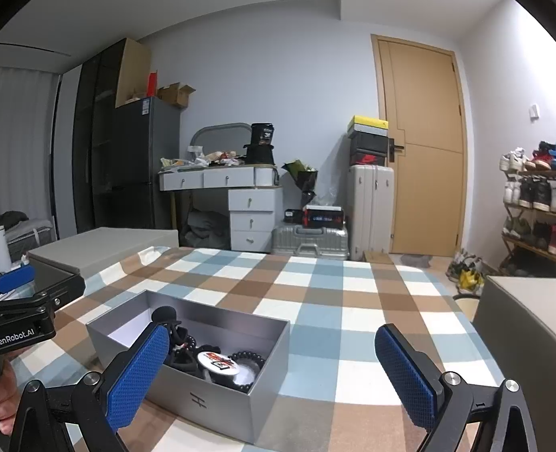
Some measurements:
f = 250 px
farther object (the spot at pixel (237, 92) | the spot at pixel (371, 294)) - the spot at pixel (237, 92)
farther object (the spot at pixel (382, 312) | the spot at pixel (109, 172)) - the spot at pixel (109, 172)
farther object (the spot at pixel (181, 74) | the spot at pixel (233, 204)) - the spot at pixel (181, 74)
the spot at pixel (131, 193) / the spot at pixel (233, 204) distance - 3.2 ft
Distance (the spot at pixel (109, 172), the spot at pixel (237, 92)) - 4.6 ft
the spot at pixel (131, 193) distance from viewpoint - 6.2 ft
